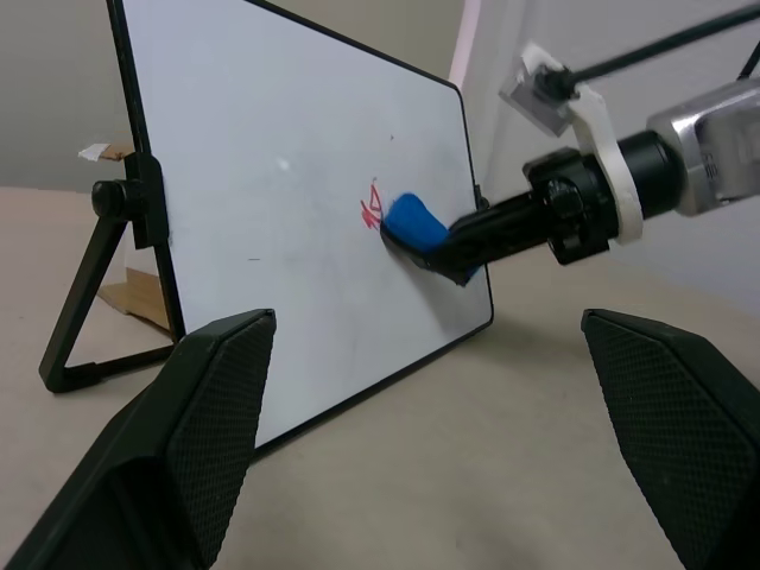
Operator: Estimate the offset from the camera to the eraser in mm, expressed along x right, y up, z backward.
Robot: (19, 37, -275)
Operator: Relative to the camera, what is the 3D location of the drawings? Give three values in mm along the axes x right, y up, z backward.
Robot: (-5, 44, -266)
